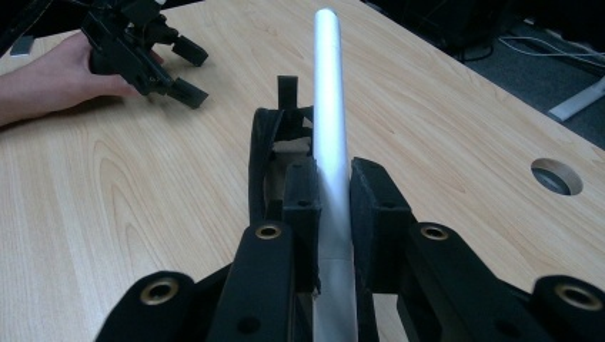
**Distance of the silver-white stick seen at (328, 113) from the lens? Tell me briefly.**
Roughly 13.2 cm.

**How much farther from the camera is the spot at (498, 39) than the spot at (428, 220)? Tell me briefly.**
About 148.7 cm.

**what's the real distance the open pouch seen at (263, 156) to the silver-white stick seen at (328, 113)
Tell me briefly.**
Somewhere around 11.2 cm.

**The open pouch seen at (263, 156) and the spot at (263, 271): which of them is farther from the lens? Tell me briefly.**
I think the open pouch seen at (263, 156).

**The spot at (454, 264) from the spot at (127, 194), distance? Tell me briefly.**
They're about 29.9 cm apart.

